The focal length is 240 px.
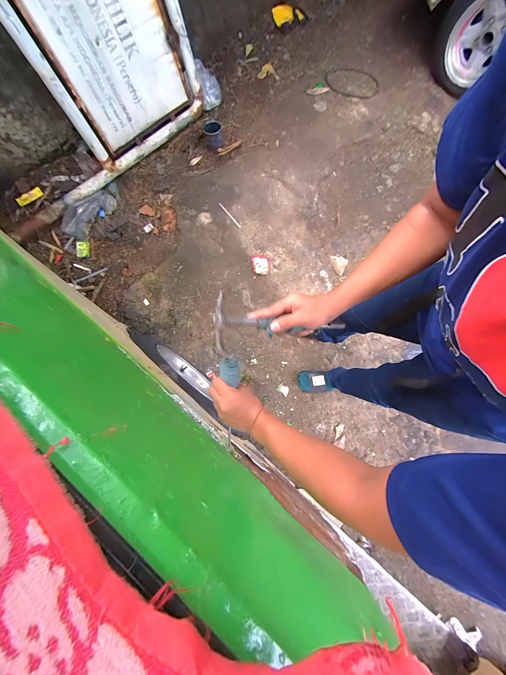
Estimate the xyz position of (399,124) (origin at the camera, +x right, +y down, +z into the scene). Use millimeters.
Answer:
(855, -1236, 1403)

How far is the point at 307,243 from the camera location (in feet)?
4.241

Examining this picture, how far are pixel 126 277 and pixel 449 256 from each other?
1285mm

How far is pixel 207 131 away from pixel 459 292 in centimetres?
147.1

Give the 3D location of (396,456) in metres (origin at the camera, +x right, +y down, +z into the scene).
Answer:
(0.661, 0.549, 1.114)

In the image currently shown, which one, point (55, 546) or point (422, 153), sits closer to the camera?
point (55, 546)

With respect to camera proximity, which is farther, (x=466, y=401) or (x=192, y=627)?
(x=466, y=401)

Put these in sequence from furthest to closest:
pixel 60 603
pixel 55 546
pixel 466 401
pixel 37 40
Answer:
1. pixel 37 40
2. pixel 466 401
3. pixel 55 546
4. pixel 60 603

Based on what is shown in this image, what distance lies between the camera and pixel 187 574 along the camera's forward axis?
0.214m

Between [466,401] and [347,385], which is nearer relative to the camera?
[466,401]

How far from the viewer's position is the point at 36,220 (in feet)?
3.748

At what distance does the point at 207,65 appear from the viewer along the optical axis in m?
1.371

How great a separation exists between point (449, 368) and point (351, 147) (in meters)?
1.537

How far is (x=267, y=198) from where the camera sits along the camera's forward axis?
51.17 inches

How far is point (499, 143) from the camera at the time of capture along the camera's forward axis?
214mm

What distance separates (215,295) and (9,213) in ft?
3.708

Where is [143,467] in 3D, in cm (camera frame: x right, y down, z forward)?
(-12.3, 14.5, 27.0)

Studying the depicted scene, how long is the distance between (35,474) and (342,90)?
212.5 centimetres

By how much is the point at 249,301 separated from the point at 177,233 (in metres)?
0.525

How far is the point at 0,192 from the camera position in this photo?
116.2 centimetres

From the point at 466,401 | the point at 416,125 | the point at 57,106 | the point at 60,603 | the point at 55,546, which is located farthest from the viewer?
the point at 416,125

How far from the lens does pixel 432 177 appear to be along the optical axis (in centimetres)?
138.1

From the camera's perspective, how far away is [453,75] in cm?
137.5
